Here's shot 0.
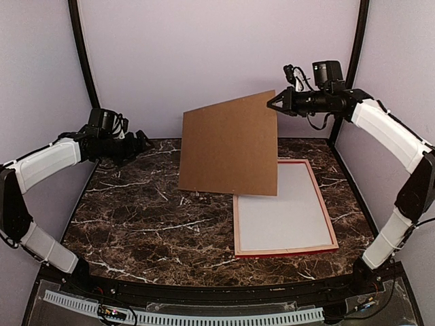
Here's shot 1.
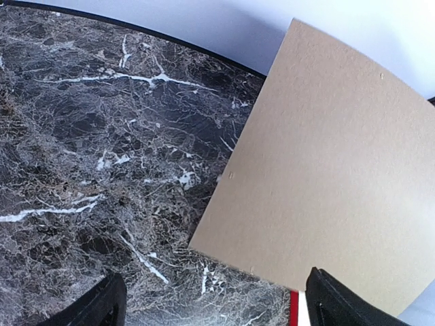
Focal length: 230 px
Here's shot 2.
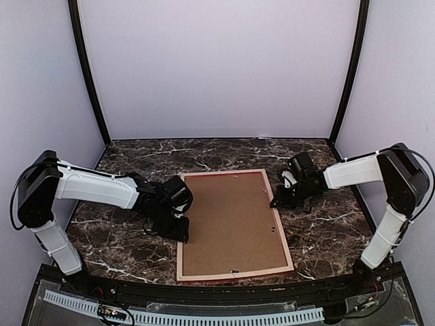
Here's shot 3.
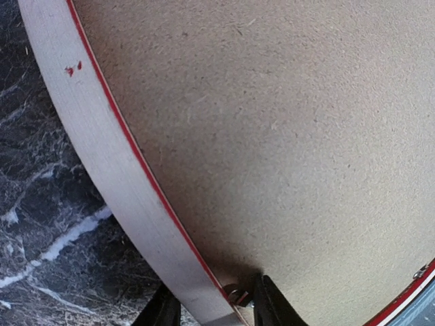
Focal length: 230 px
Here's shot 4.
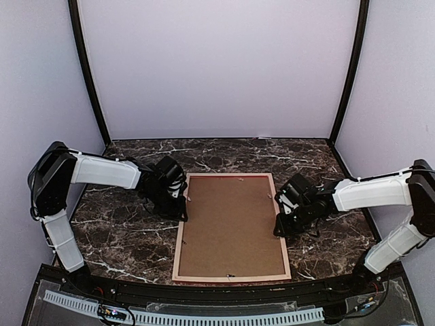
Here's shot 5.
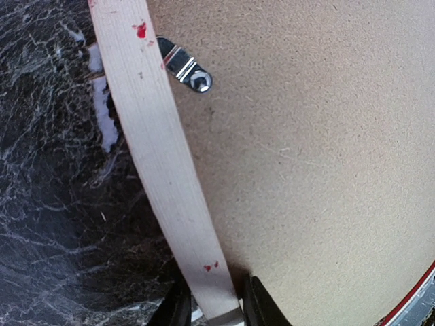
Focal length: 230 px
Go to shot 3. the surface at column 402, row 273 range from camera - 0.124 meters
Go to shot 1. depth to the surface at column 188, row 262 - 0.288 meters
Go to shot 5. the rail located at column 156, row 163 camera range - 0.068 meters
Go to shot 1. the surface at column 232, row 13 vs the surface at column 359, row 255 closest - the surface at column 359, row 255
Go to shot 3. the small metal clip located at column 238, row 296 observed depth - 0.095 meters
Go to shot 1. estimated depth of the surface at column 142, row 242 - 0.264 meters
